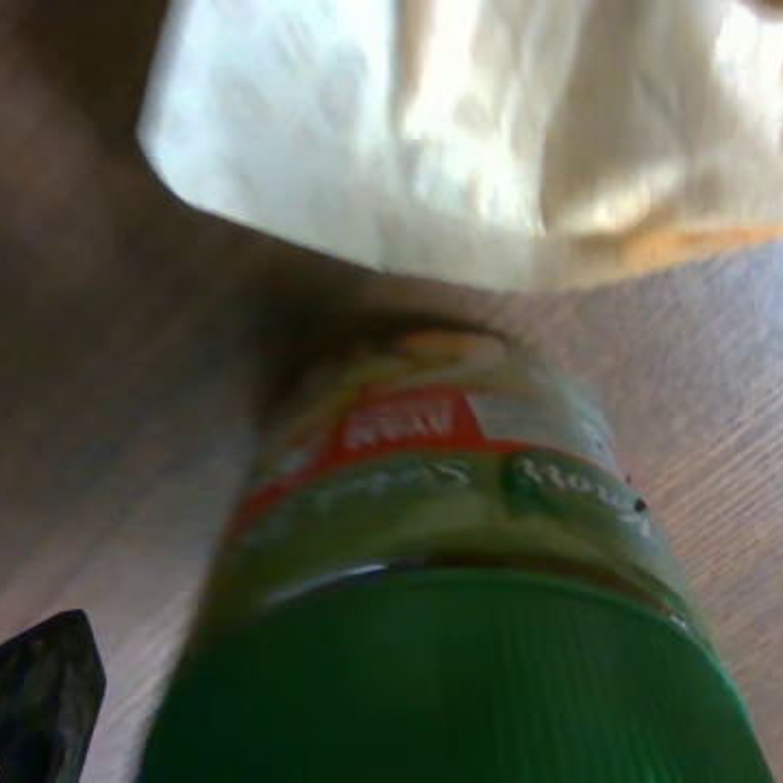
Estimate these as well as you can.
**To have my jaws aim straight at the green-lidded jar at pixel (449, 634), which way in my camera view: up or down? Reply in plain English.**
In this camera frame, the fingers aim at the green-lidded jar at pixel (449, 634) once they move up.

